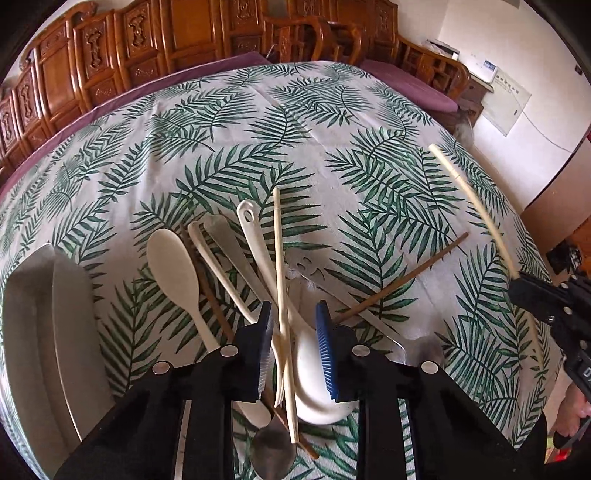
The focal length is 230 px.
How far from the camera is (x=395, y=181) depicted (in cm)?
22.4

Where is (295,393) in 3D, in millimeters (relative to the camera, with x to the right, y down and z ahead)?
(0, 81, 113)

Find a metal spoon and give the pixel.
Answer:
(273, 454)

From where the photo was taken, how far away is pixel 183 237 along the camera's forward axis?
0.564 ft

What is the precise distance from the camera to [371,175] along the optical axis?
0.733 ft

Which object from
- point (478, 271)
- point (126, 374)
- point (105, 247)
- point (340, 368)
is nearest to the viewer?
point (340, 368)

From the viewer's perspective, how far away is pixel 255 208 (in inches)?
7.49

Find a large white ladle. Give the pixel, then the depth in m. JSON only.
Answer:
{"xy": [314, 376], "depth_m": 0.113}

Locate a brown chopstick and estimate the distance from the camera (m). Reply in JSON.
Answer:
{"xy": [406, 277], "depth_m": 0.166}

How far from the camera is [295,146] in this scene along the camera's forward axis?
235mm

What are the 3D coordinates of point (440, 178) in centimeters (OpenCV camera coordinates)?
(18.6, -9.3, 23.9)

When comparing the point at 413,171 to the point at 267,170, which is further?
the point at 413,171

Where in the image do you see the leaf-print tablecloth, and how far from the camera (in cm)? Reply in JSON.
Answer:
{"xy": [332, 110], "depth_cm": 28.6}

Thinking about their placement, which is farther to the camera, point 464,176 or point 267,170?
point 464,176

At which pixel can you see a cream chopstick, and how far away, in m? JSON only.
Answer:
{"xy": [280, 258], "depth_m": 0.163}

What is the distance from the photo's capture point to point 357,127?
0.270 meters

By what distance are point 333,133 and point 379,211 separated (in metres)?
0.127

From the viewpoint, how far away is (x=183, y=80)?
57.9 cm

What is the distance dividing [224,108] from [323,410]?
36.2 cm

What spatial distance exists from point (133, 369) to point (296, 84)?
1.516ft

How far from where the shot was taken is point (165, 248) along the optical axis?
0.146 meters

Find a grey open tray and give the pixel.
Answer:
(44, 332)
